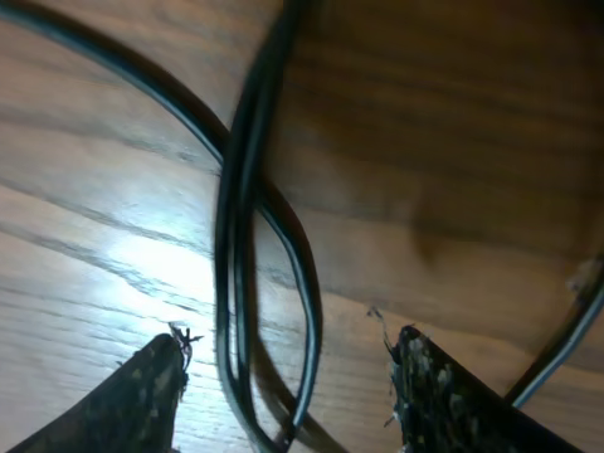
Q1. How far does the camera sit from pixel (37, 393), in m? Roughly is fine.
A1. 0.14 metres from the camera.

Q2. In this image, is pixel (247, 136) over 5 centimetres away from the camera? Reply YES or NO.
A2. YES.

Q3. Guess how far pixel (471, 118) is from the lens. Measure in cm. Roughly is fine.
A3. About 11 centimetres.

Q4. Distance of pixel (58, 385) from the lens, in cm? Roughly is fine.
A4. Its depth is about 14 centimetres.

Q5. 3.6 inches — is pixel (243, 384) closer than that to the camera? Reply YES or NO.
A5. NO.

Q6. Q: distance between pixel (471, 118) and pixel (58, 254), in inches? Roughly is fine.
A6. That's roughly 5 inches.

